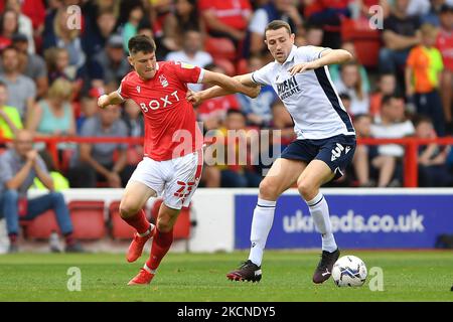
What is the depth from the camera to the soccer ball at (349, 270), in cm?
1054.7
